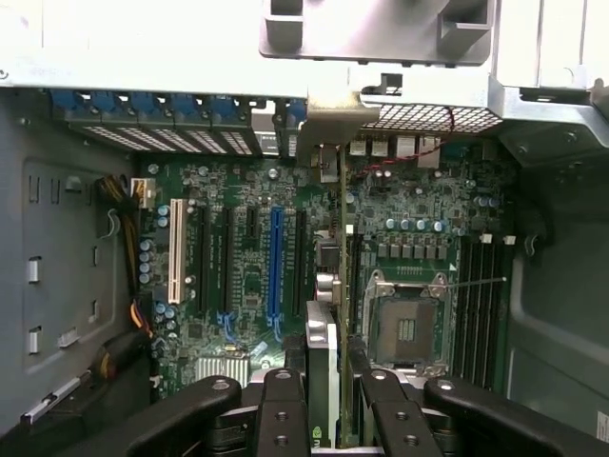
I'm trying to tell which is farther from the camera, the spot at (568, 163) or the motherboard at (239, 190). motherboard at (239, 190)
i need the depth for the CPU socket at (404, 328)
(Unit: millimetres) 325
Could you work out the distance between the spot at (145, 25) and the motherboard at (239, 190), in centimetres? 17.2
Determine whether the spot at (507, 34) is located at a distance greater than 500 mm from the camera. No.
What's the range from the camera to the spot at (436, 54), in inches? 13.1
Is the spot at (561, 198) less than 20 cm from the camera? No.
